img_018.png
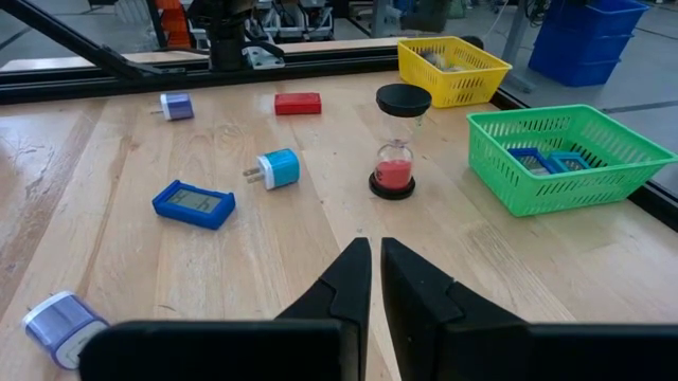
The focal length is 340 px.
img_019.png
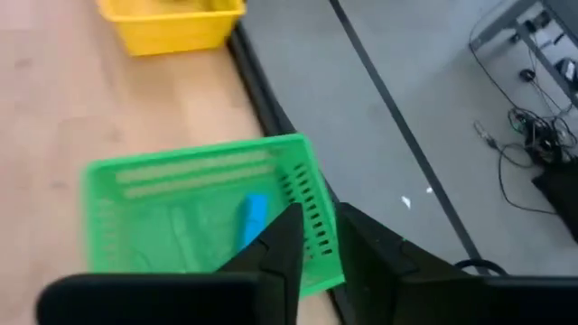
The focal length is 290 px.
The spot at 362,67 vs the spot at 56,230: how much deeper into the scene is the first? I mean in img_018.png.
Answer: 29.2 centimeters
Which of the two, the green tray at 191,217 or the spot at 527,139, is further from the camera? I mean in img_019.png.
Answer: the spot at 527,139
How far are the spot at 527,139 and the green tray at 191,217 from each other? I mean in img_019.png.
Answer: 219.7 centimeters
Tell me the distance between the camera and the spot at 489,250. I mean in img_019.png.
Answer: 135.2 centimeters
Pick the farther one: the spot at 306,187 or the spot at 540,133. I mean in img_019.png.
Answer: the spot at 540,133
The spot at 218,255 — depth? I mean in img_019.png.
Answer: 21.6 centimeters
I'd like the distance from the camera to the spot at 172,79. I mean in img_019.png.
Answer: 25.7 centimeters
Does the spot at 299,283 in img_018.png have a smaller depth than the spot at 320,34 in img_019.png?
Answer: yes
